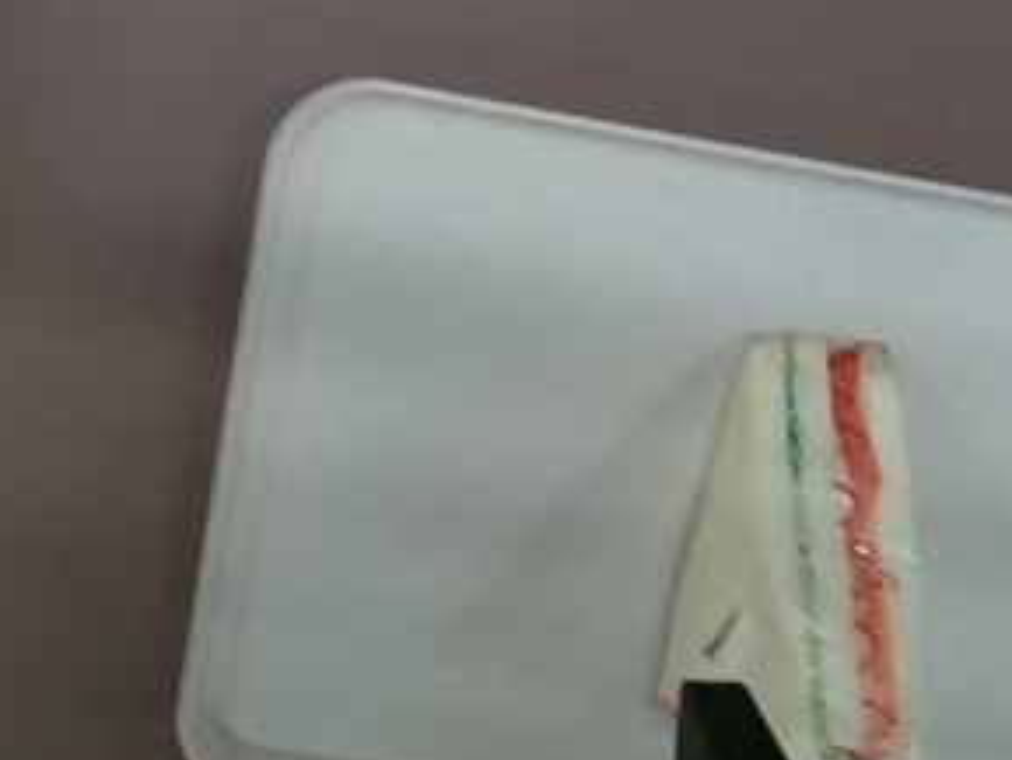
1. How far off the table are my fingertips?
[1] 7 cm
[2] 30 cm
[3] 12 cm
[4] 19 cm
2
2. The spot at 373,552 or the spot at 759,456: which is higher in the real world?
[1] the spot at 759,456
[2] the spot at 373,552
1
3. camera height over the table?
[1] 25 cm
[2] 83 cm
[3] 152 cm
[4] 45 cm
4
